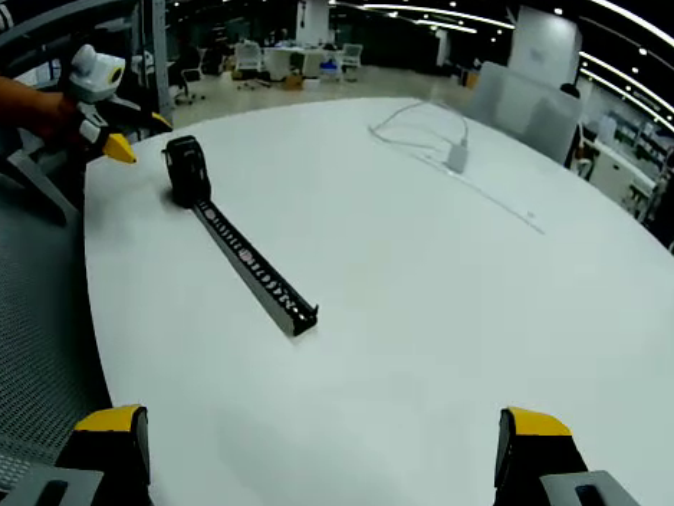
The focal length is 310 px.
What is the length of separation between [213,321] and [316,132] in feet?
1.58

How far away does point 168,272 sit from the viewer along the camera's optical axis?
281 millimetres

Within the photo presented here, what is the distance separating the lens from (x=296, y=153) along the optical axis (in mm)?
517

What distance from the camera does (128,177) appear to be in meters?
0.43

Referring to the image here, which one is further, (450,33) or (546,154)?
(450,33)

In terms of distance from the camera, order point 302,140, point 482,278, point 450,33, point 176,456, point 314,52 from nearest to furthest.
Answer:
point 176,456 < point 482,278 < point 302,140 < point 314,52 < point 450,33

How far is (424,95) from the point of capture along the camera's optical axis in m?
4.03

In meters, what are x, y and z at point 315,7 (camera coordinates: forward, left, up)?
(4.253, 0.327, 4.512)

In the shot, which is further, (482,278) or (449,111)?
(449,111)

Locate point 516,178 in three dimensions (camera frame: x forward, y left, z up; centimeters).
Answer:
(57.2, -39.5, 16.4)

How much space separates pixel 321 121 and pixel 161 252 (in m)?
0.51

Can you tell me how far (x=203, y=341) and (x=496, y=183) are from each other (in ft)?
1.85

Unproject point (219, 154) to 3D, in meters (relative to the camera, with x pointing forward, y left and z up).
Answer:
(0.498, 0.209, 0.179)

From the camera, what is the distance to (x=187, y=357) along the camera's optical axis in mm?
215

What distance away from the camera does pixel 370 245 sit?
1.124 ft

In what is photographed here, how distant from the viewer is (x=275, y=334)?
0.799 feet

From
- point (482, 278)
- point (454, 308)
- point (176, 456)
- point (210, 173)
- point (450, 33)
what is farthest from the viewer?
point (450, 33)

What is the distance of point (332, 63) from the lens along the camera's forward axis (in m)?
3.98

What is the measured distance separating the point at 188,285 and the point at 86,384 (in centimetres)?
14.6

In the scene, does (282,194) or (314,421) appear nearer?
(314,421)

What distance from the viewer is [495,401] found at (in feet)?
0.69

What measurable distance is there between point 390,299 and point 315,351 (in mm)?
90

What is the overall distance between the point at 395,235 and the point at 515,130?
0.97 meters
